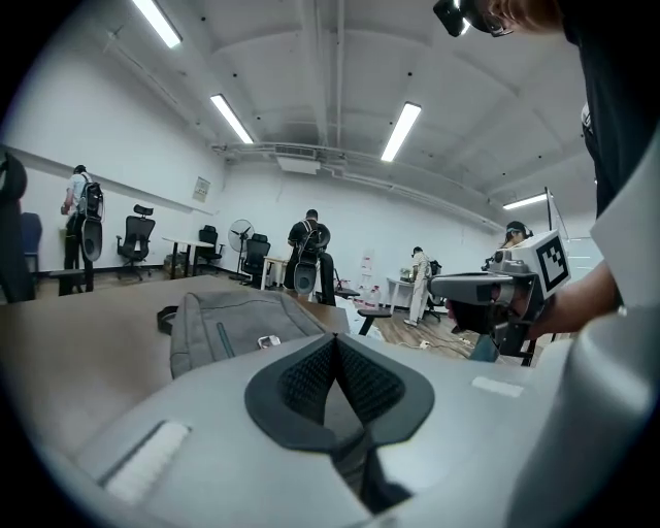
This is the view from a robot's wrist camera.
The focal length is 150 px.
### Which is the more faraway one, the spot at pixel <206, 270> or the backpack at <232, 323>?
The spot at pixel <206, 270>.

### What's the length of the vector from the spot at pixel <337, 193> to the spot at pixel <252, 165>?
2.34 metres.

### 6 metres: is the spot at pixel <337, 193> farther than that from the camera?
No.

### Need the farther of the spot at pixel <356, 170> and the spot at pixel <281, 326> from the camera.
The spot at pixel <356, 170>.

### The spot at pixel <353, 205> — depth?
3.40 metres.

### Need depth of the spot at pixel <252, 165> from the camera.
3.37 metres.

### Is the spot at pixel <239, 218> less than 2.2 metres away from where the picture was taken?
No.

